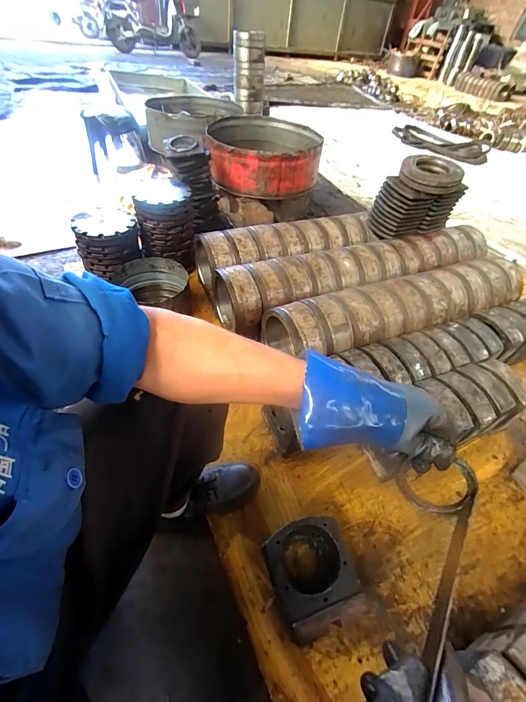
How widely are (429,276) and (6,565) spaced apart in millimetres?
1203

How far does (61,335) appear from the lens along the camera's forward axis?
0.873ft

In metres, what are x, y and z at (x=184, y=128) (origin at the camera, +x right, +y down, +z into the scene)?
(-0.356, -1.009, 1.477)

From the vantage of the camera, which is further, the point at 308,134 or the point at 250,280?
the point at 308,134

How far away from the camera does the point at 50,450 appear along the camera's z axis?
0.286 meters

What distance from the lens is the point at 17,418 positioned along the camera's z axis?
28.3 cm

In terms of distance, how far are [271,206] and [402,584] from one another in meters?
1.458

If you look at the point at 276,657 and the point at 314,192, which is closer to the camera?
the point at 276,657

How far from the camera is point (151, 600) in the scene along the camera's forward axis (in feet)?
2.111

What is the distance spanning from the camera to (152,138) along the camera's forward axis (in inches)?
62.64

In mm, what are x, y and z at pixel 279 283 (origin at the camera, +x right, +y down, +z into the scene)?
(52, -213, 1033)

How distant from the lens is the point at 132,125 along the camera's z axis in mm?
1612

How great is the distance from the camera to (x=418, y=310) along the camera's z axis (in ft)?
3.264

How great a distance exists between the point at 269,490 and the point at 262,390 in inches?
21.37

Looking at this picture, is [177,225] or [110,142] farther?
[110,142]

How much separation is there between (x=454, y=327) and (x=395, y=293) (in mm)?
211

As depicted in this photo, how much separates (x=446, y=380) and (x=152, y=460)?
0.782 meters

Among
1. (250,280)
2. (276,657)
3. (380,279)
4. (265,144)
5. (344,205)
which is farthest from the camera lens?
(344,205)

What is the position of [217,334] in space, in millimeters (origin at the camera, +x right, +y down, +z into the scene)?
(-50, -18, 360)

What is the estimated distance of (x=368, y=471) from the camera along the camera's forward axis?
863 millimetres

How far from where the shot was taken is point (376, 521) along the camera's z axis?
78.1 centimetres

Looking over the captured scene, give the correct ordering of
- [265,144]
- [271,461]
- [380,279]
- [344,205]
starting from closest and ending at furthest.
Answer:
[271,461] < [380,279] < [265,144] < [344,205]

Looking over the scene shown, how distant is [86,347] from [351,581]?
65.1cm
